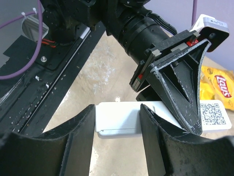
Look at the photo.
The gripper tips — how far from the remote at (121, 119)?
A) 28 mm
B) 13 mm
B) 13 mm
